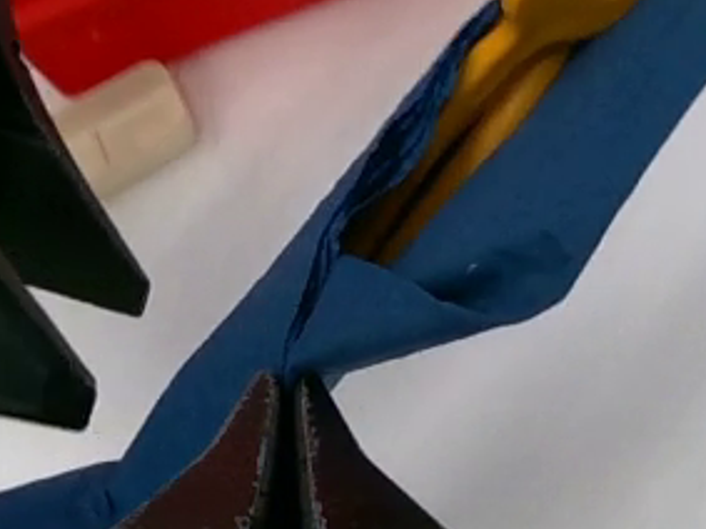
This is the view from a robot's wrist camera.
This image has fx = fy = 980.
Along the camera's viewing axis, the point at (x=298, y=76) is 47.0 centimeters out.
The point at (x=627, y=1) sits 14.0 centimeters from the camera.
The depth of the point at (x=602, y=412) is 37.1 centimeters.
